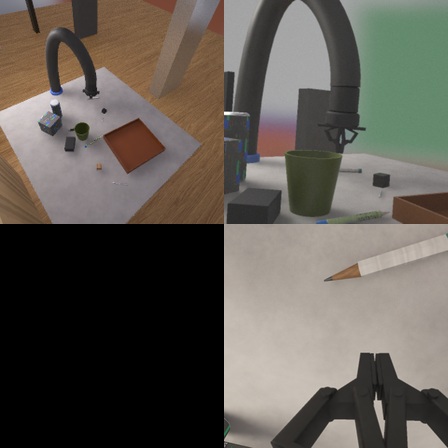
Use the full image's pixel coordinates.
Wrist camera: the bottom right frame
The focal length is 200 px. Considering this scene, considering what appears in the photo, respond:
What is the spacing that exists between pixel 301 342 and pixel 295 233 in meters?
0.086

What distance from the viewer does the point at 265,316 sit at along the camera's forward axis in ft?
0.546

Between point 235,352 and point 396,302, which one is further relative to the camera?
point 235,352

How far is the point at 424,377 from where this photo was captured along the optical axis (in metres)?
0.184

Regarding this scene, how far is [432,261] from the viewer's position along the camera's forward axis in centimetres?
12.7

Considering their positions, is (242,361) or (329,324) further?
(242,361)

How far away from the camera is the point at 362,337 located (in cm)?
16.6

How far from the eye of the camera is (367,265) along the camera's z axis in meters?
0.124

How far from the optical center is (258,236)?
0.133 meters

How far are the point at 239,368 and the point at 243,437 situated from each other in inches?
5.13

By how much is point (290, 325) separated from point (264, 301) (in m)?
0.027

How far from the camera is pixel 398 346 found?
167mm

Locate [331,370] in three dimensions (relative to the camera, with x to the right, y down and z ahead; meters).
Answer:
(-0.004, 0.033, 0.192)

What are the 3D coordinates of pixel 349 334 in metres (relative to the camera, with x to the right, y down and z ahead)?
(0.012, -0.001, 0.166)

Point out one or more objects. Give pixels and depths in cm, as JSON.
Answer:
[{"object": "pencil", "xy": [403, 256], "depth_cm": 11.8}]

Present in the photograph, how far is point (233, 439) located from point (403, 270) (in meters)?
0.304

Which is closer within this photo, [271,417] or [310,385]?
[310,385]

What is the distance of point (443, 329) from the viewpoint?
0.153 metres
